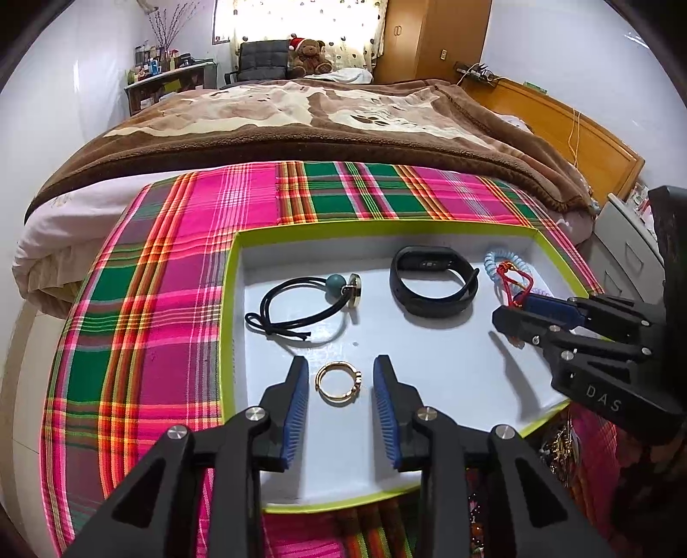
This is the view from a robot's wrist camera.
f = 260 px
Question: dist the spot at pixel 366,345 to the spot at pixel 510,235 (inches)? Return JSON.
Answer: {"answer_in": 7.0}

Question: what depth is the spot at pixel 231,360 at
In inches, please. Return JSON.
Answer: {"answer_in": 4.3}

Question: Depth-wise, how much farther is the spot at pixel 510,235 than the spot at pixel 366,345 (inches)? Return JSON.
Answer: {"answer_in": 2.3}

Question: Where along the depth axis is the spot at pixel 196,271, counting from the camera (inches)? Return JSON.
Answer: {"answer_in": 6.7}

Question: From the viewpoint of this shot, is the spot at pixel 214,108 under 52 inches away? Return JSON.
Answer: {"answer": true}

Question: Where along the depth axis is the spot at pixel 184,259, counting from the camera (inches)? Return JSON.
Answer: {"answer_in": 7.0}

Question: Please report the distance between the lens and the spot at pixel 336,89. In inches, please. Return JSON.
Answer: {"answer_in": 46.2}

